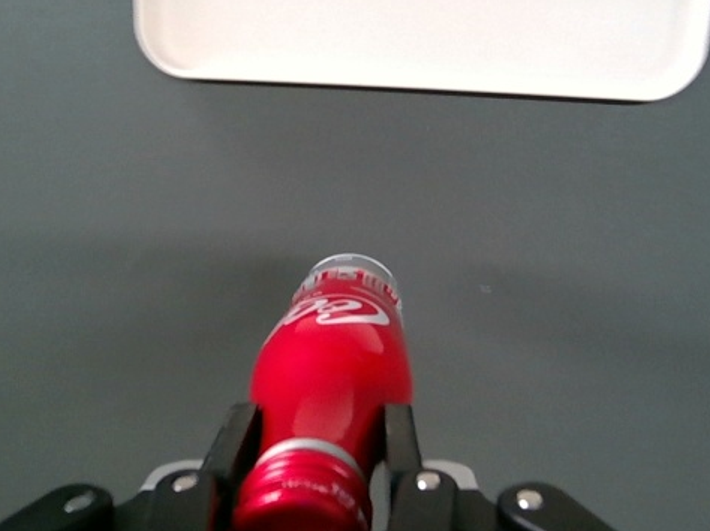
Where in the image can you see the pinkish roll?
Not in view
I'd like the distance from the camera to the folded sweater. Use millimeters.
Folded sweater not found
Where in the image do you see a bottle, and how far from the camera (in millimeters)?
<330, 370>, 159 mm
